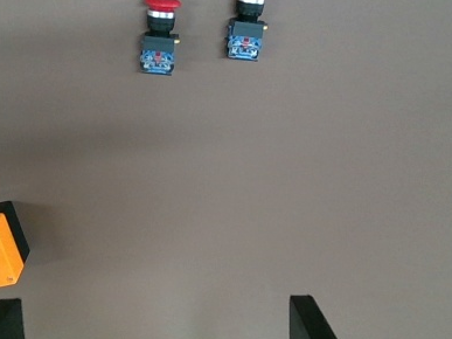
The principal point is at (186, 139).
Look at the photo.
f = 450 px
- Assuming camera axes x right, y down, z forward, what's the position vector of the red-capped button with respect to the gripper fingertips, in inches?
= -0.4, -7.7, 11.5
